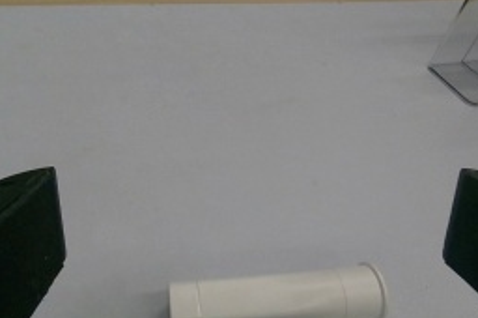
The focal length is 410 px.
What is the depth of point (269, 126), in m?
0.271
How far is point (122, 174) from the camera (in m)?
0.223
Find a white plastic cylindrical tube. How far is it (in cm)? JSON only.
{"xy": [331, 298], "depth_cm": 16.6}
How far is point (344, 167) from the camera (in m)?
0.255
